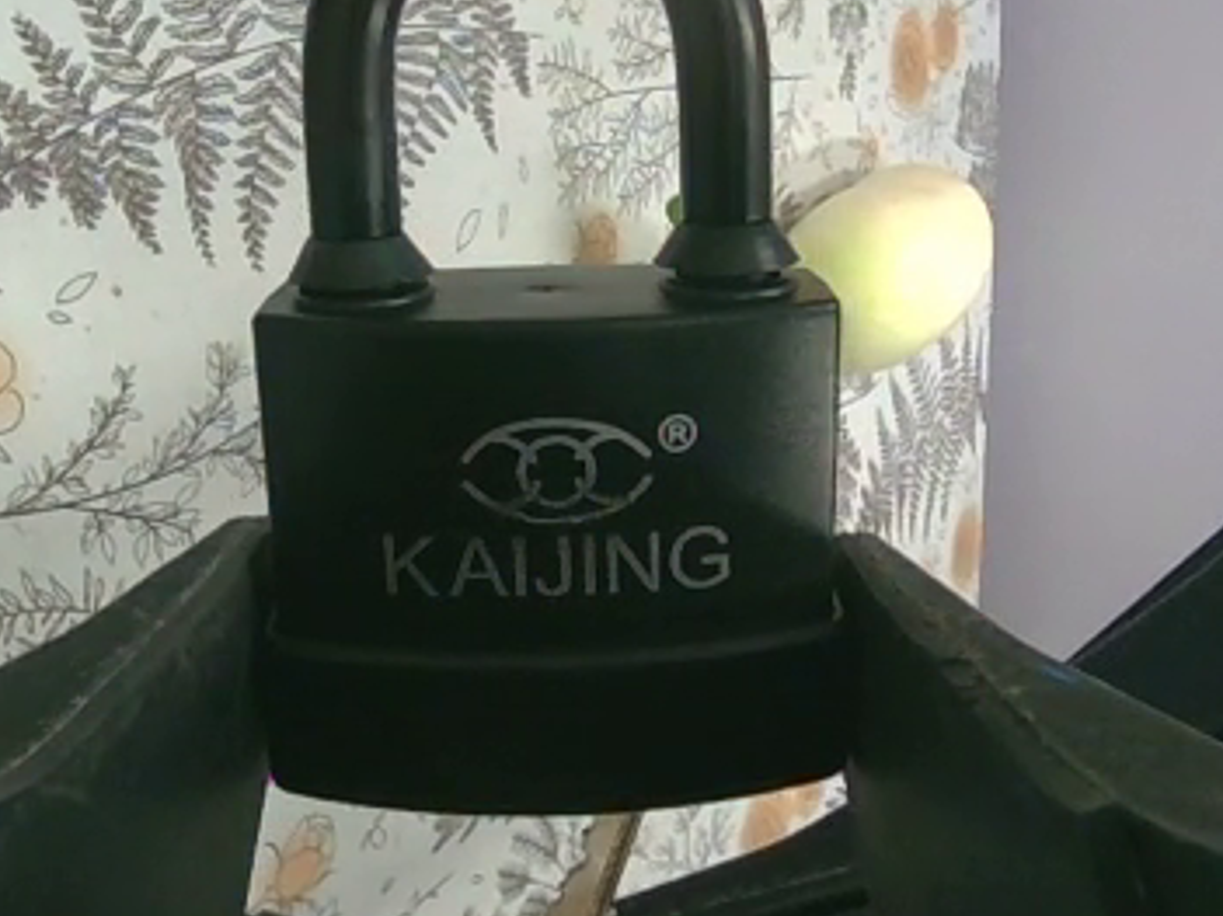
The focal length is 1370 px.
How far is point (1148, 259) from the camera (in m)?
0.64
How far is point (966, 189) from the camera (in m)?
0.48
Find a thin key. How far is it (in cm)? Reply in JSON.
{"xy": [590, 886], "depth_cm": 17.7}
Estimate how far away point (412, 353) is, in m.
0.12
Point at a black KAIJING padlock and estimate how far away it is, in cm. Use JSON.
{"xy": [552, 478], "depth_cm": 11.7}
